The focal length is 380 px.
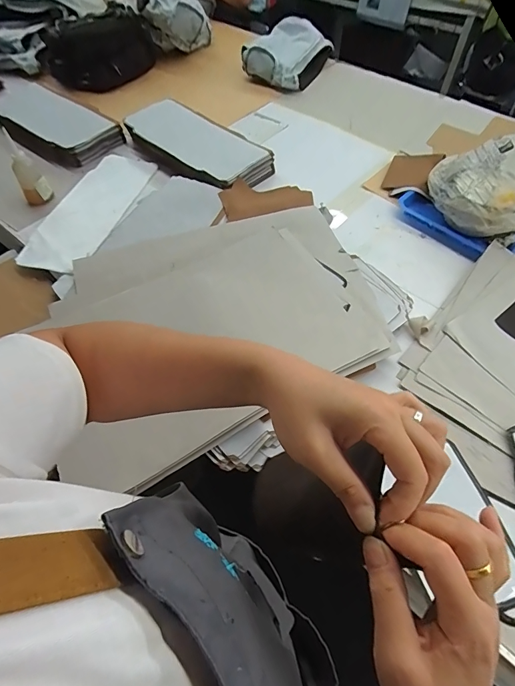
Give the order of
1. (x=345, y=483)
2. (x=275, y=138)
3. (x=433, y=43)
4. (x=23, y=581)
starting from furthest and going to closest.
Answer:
(x=433, y=43) > (x=275, y=138) > (x=345, y=483) > (x=23, y=581)

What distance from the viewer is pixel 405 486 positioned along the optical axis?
208 mm

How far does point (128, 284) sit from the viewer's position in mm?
746

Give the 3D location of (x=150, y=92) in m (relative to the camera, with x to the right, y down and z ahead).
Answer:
(-0.360, -0.843, 1.277)

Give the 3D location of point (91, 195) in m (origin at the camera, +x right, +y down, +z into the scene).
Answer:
(-0.397, -0.354, 0.909)

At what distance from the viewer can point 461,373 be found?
2.173 feet

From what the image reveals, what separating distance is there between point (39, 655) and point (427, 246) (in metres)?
0.88

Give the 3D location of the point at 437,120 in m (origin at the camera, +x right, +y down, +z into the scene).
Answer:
(0.504, -0.623, 1.063)

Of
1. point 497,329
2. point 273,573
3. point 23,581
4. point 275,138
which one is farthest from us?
point 275,138

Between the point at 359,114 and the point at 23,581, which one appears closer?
the point at 23,581

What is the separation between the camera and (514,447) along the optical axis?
0.59 m

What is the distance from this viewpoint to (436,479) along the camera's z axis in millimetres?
213

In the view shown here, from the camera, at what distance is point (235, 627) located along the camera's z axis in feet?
0.63

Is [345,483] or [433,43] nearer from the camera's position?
[345,483]

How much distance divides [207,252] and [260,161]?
0.28 meters

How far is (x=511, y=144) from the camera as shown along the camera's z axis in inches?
26.34

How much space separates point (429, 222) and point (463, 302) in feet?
0.72

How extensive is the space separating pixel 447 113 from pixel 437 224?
17.89 inches

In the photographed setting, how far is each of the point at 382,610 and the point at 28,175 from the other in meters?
1.09

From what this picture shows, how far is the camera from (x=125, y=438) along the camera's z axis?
1.857 ft

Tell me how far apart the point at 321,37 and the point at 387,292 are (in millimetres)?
910

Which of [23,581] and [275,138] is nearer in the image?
[23,581]

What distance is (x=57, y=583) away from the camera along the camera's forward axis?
15.8cm
